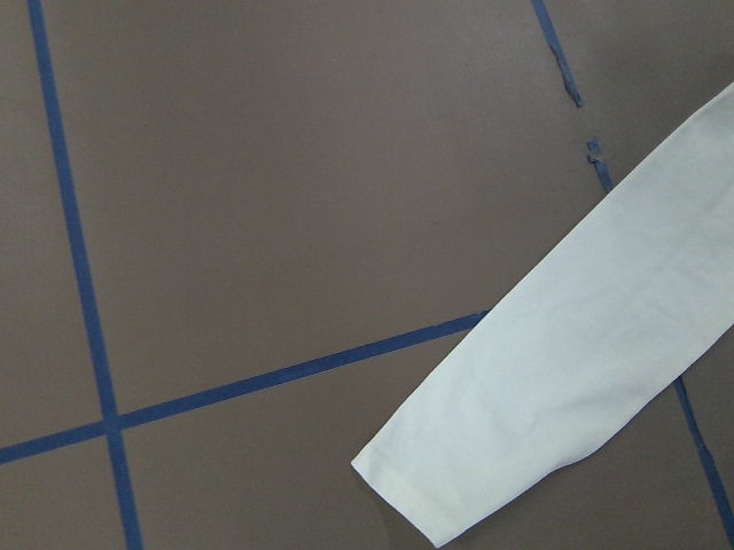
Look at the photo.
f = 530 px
### At what distance from the camera does the surface at x=509, y=456 appear in inches?
14.7 inches, roughly.

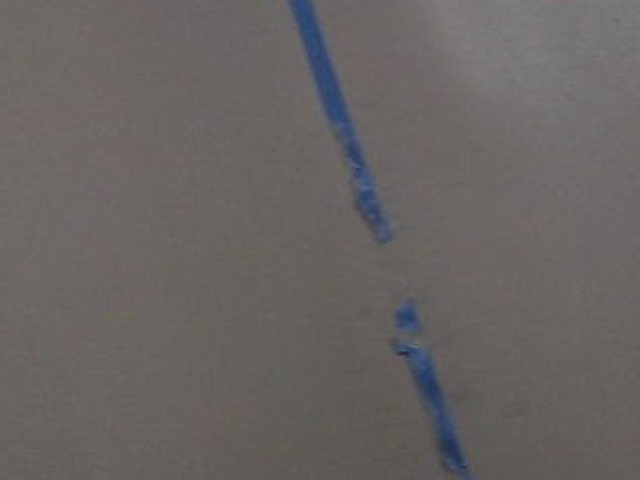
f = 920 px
### At what distance from the camera does the surface at x=348, y=46 appear in inches?
16.6 inches, roughly.

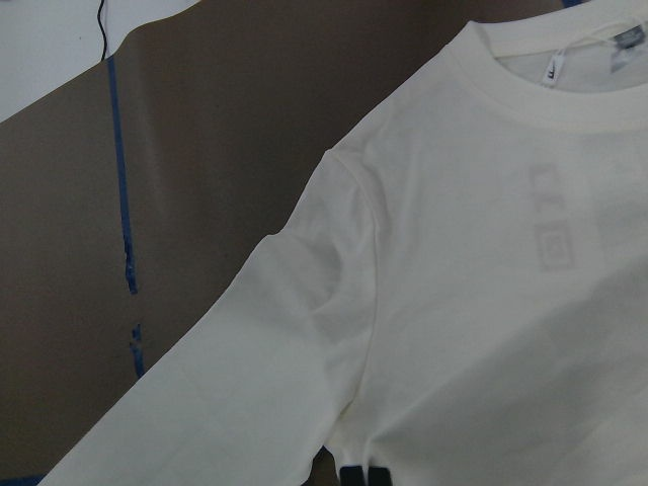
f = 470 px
### At what distance from the camera does the surface at x=111, y=391 appear in inches?
16.2 inches, roughly.

